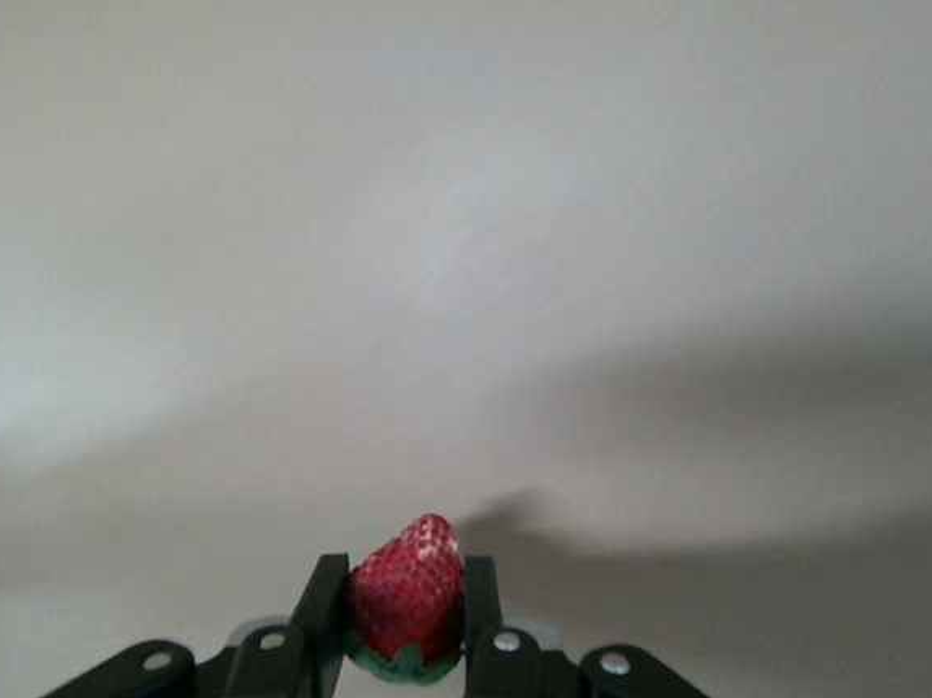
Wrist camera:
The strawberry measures 2.6 cm across.
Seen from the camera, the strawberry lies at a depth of 13.8 cm.
